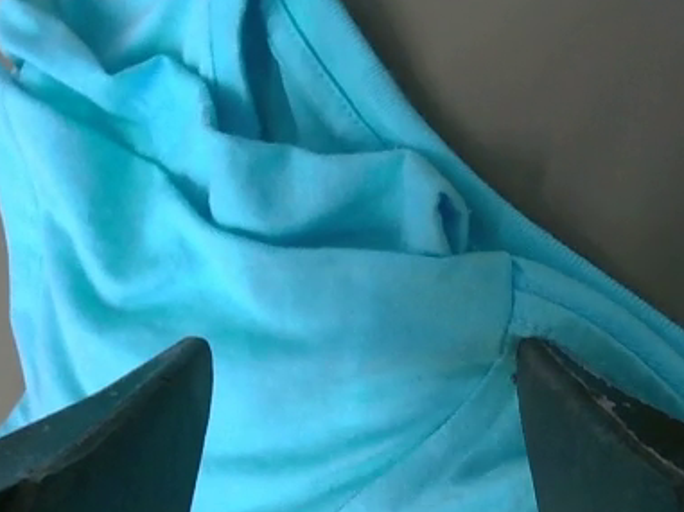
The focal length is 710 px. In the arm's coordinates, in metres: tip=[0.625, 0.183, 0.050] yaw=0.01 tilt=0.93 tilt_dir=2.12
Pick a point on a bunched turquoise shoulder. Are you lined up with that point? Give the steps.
Bunched turquoise shoulder: at (293, 282)
Going straight down, the gripper lands at: (375, 343)
Offset right in the image ≈ -0.019 m
Offset up in the image ≈ 0.012 m
Image right, in the arm's axes = (cos(yaw), sin(yaw)) = (cos(0.01), sin(0.01)) = (1.000, 0.010)
Image up, in the arm's axes = (-sin(yaw), cos(yaw)) = (-0.010, 1.000)
Move = offset right × image right + offset up × image up = -0.019 × (1.000, 0.010) + 0.012 × (-0.010, 1.000) = (-0.019, 0.012) m
New position = tip + move = (0.625, 0.183) + (-0.019, 0.012) = (0.606, 0.195) m
Length of the move = √((-0.019)² + 0.012²) = 0.022 m
Lined up (within 0.02 m)? 0.022 ≥ 0.02, so no
